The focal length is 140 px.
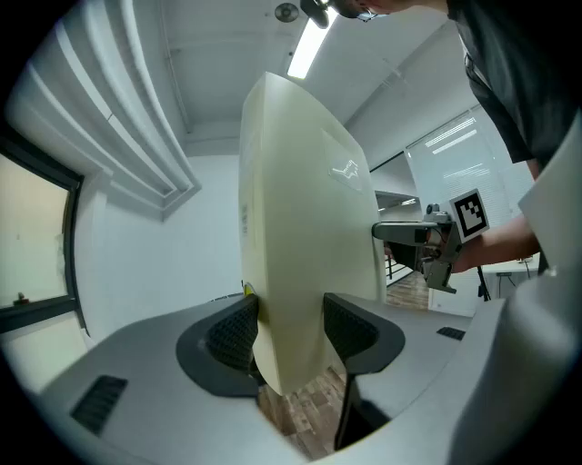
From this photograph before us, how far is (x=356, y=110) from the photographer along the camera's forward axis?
2279 millimetres

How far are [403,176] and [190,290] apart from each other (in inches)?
216.71

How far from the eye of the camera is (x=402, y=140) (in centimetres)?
190.6

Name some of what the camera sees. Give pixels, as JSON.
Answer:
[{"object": "yellow tag", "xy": [247, 289]}]

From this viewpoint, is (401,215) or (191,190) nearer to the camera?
(191,190)

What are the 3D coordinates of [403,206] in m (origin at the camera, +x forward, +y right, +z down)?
(4.066, 3.989, -0.780)

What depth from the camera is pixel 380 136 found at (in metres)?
2.21

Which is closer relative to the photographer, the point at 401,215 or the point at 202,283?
the point at 202,283

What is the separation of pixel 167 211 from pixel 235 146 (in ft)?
4.82

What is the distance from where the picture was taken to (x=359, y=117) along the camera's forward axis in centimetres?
238.5

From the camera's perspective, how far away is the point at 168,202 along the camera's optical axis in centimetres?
150.1

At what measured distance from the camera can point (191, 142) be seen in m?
1.80

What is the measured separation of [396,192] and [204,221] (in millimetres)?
4299

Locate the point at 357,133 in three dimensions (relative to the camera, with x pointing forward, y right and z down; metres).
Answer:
(2.591, 1.520, -2.167)

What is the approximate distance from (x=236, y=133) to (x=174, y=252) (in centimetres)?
217.6

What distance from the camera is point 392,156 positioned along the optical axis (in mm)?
2164

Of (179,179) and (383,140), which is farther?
(383,140)

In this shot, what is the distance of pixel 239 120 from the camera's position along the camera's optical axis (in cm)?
208.1
